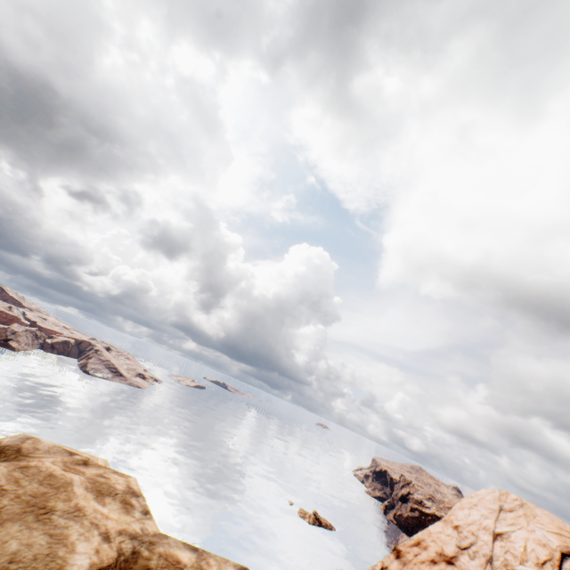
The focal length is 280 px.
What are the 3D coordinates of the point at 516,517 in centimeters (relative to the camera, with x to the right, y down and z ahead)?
(3472, 3499, 4281)

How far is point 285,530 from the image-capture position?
65.2 metres

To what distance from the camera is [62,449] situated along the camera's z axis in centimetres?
416

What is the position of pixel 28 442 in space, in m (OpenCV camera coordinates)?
(-3.80, 2.32, 4.21)

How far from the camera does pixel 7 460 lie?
12.0ft

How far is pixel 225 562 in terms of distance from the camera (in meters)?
2.89

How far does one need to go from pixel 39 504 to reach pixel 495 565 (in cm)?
6048

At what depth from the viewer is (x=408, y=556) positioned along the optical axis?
162 ft

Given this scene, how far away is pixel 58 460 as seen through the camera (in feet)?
12.0

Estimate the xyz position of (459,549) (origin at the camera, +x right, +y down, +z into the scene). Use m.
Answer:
(27.47, 41.81, 44.97)

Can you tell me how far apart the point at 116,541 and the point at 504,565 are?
58.3 meters

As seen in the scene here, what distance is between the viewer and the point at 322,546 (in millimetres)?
65062

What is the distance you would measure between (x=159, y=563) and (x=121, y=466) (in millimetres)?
79627

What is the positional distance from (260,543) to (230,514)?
30.6 feet

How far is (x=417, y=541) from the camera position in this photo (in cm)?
5028

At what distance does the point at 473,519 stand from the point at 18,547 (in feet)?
218

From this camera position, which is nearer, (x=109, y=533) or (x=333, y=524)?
(x=109, y=533)

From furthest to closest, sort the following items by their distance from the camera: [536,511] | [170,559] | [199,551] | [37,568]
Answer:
[536,511] → [199,551] → [170,559] → [37,568]

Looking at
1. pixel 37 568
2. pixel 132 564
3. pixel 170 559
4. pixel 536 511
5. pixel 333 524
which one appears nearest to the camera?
pixel 37 568

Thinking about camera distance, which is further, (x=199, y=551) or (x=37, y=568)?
(x=199, y=551)

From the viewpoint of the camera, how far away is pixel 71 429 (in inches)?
2771

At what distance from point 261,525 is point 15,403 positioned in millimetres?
67716
